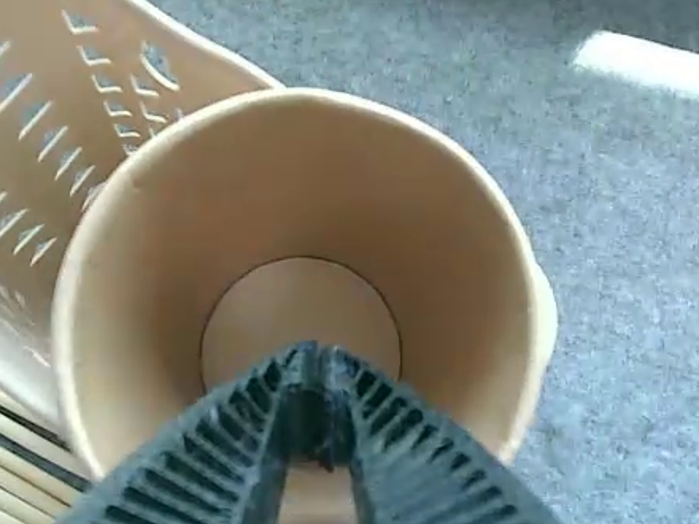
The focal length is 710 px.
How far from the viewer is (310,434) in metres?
0.124

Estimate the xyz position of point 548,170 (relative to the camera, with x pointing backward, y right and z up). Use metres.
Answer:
(-0.321, 0.091, 0.041)

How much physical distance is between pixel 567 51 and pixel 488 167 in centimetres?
7.8

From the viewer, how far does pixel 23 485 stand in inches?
10.10

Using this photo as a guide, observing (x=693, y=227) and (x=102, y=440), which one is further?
(x=693, y=227)

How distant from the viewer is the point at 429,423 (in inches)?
4.20

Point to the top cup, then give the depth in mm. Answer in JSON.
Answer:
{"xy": [302, 200], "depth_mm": 149}

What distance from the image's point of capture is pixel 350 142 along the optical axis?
0.126 metres

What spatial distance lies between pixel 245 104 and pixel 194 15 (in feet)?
0.755

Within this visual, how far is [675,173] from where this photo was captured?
0.330 metres

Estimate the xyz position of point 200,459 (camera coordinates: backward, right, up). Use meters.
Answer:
(-0.103, -0.021, -0.028)

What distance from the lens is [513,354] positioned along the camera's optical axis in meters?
0.111

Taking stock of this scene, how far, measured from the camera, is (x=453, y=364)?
138 millimetres

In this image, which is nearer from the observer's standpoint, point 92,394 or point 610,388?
point 92,394

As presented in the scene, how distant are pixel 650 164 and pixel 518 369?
0.843ft

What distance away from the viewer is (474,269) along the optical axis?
0.419 feet

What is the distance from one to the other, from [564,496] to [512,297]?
0.196m

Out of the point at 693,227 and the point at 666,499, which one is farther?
the point at 693,227
